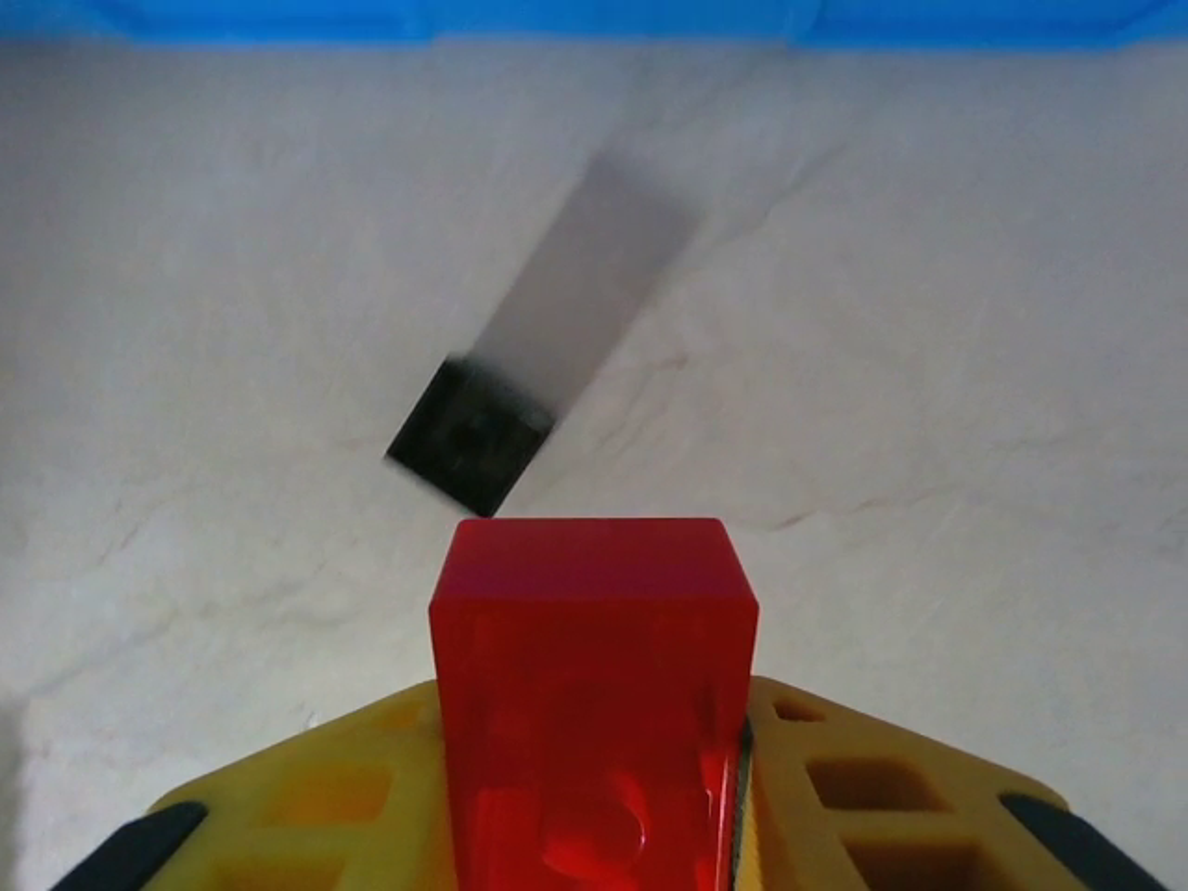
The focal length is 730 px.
Input: Which would a lidar pulse from the camera bounce back from sooner: the small black squarish plastic brick near (472, 435) or the single-stud cube near (596, 639)?
Output: the single-stud cube
Input: If two balls were rolled at equal speed straight from the camera, one to the small black squarish plastic brick near (472, 435) and one to the single-stud cube near (596, 639), which object would be hit later, the small black squarish plastic brick near (472, 435) or the single-stud cube near (596, 639)?
Output: the small black squarish plastic brick
